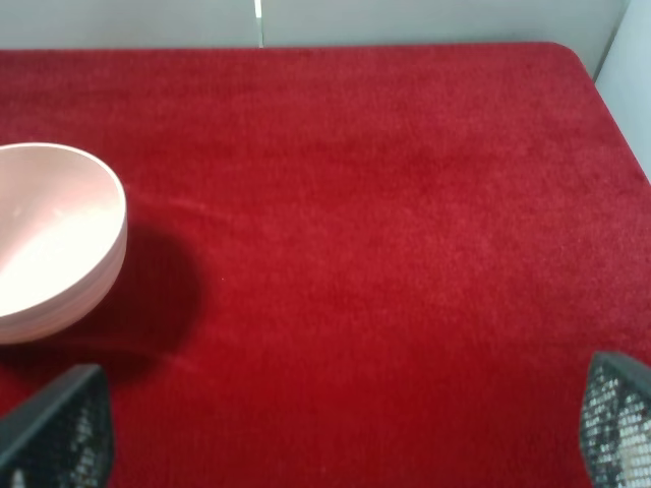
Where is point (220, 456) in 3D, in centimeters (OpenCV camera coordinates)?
(-6.3, 12.5, 36.8)

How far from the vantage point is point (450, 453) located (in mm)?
369

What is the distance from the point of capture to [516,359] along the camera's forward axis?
0.410 metres

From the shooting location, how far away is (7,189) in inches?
17.57

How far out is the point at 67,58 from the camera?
628 mm

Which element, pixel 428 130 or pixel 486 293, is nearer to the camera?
pixel 486 293

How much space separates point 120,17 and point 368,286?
39.3cm

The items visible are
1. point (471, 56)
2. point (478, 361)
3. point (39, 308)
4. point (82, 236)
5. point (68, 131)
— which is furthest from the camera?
point (471, 56)

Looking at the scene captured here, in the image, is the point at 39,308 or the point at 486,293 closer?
the point at 39,308

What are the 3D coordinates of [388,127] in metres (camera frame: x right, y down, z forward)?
(0.055, -0.106, 0.564)

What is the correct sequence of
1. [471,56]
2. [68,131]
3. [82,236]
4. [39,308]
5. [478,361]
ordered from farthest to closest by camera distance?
[471,56] → [68,131] → [82,236] → [478,361] → [39,308]

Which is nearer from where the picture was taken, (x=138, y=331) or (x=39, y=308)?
(x=39, y=308)

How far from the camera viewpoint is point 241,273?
45.5 centimetres

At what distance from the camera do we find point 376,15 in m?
0.638

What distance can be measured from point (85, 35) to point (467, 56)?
1.280ft

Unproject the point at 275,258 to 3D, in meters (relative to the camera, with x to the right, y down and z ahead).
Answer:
(-0.039, 0.011, 0.464)

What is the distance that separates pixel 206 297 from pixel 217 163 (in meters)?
0.141

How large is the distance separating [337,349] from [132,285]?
15.6 centimetres

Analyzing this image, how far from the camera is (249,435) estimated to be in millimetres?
376

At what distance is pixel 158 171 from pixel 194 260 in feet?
0.350

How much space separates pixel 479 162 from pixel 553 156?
0.066m

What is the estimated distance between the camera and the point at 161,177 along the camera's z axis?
1.706 ft

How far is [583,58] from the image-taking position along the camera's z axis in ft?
2.281
